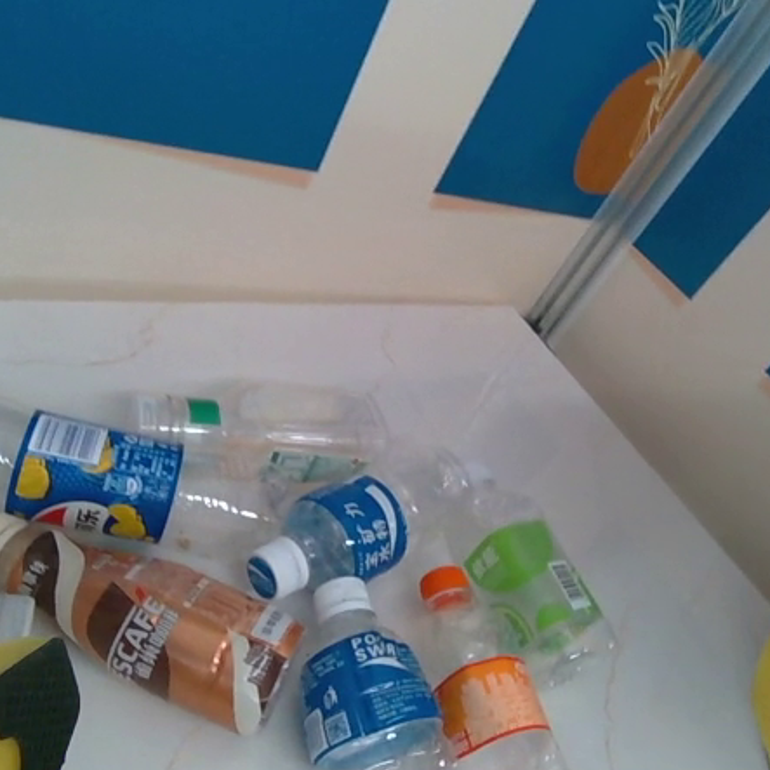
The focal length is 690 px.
Which way, rightward or leftward in the camera's view, must the orange bottle at (487, 704) be slid to knock into the blue bottle at (365, 687)?
Leftward.
Which way should the gripper move sideways to back away from the green bottle at (534, 586), right or left, from the camera's view?
Left.
Which way do you tap the blue bottle at (365, 687), left or right in this view, to close the gap between it and the lemon bottle at (105, 478)?
Left.
Working right-to-left across the frame, which of the orange bottle at (487, 704) and the brown bottle at (174, 635) gets handled last, the brown bottle at (174, 635) or the orange bottle at (487, 704)?
The brown bottle.
Which of the green bottle at (534, 586) or the brown bottle at (174, 635) could be slid right, as the camera sees it, without getting any closer to the other?
The green bottle.
